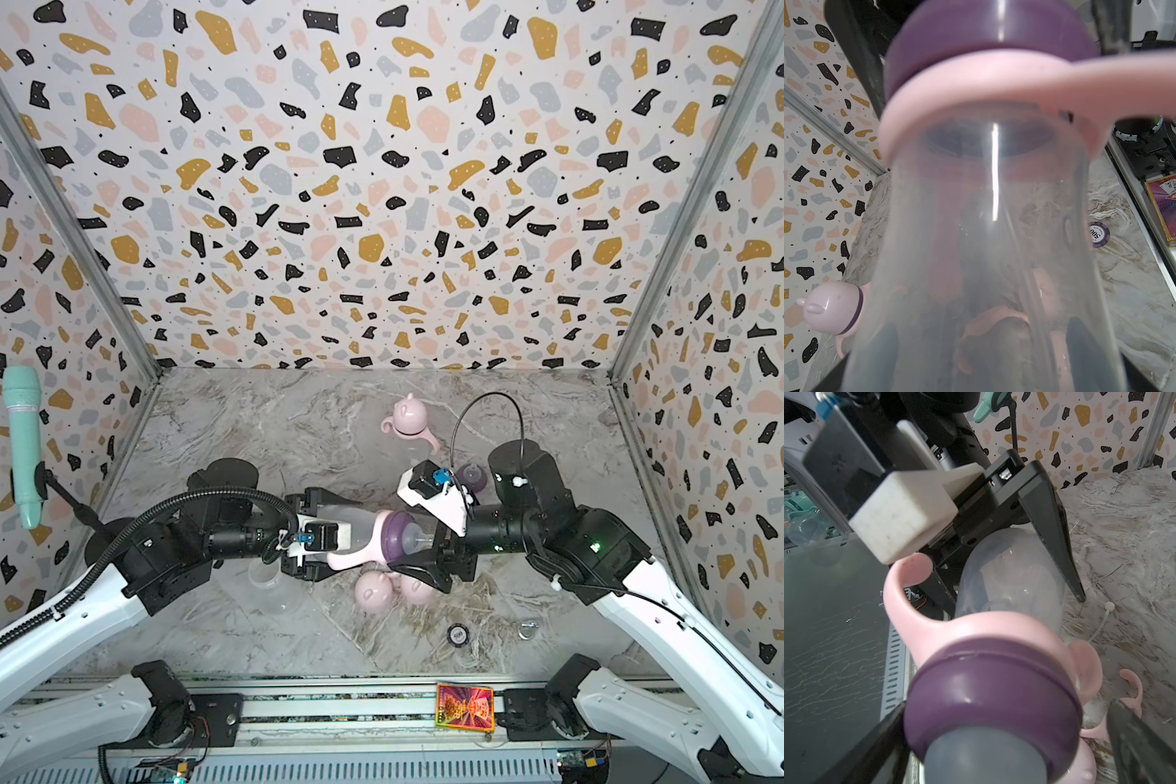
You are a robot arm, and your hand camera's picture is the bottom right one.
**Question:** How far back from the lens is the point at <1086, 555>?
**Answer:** Approx. 20.0 inches

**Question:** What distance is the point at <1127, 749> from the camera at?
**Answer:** Approx. 2.9 inches

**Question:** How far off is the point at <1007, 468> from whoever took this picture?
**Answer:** Approx. 5.6 inches

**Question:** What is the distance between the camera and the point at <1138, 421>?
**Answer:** Approx. 24.3 inches

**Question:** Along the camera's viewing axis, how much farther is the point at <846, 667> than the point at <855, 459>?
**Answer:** Approx. 15.8 inches

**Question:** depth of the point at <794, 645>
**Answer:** Approx. 21.4 inches

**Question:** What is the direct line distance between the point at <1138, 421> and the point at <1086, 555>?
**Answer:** Approx. 19.0 inches

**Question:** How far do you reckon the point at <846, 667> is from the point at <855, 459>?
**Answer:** Approx. 19.5 inches

